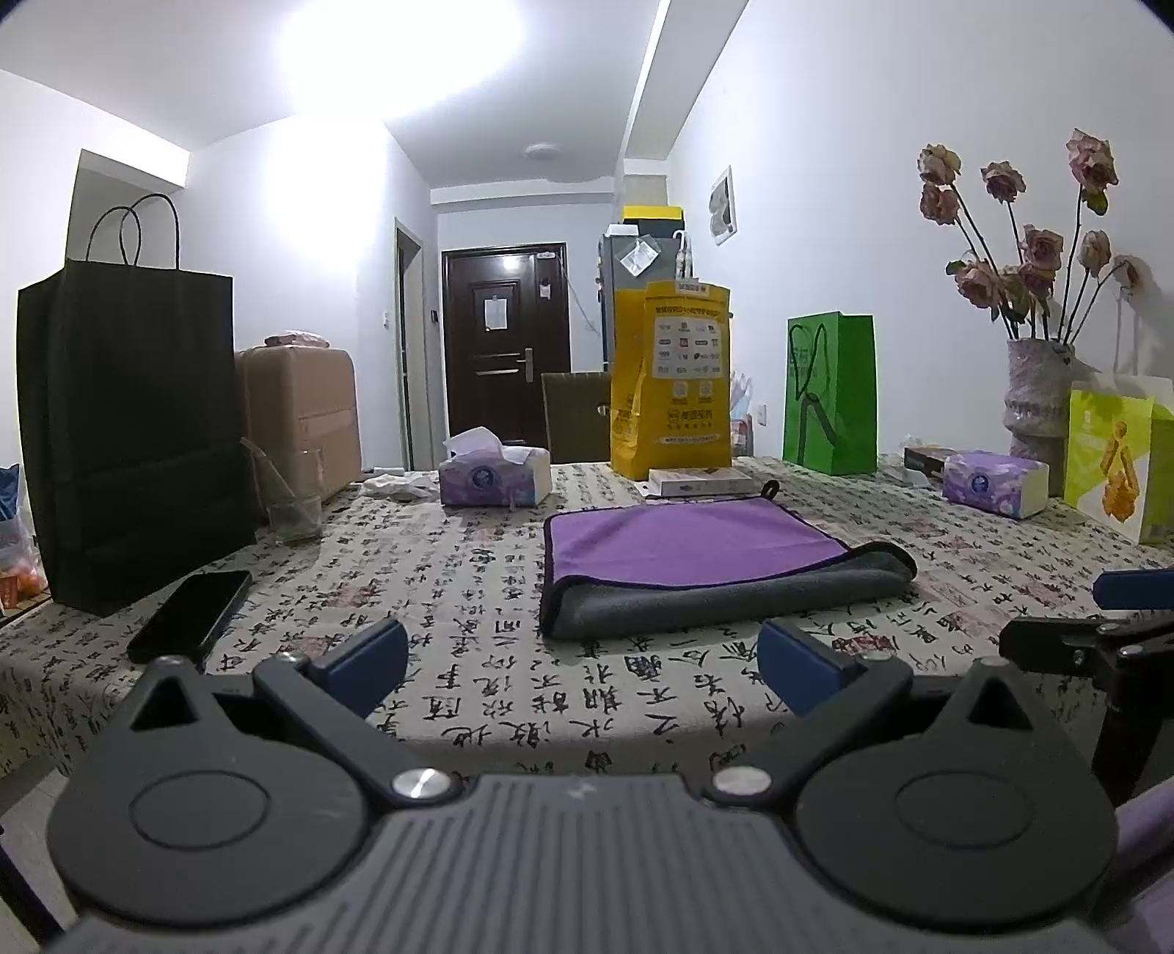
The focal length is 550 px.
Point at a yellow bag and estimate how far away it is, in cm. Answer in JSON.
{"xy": [670, 369], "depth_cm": 79.4}
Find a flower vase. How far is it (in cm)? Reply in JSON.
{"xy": [1041, 369], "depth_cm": 58.4}
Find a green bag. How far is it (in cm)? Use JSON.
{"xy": [829, 412], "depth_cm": 82.9}
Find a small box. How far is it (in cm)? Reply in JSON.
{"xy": [1004, 485], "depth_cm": 53.3}
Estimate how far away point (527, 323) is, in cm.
487.7
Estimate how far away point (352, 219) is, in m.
2.66
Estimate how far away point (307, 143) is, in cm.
253.8
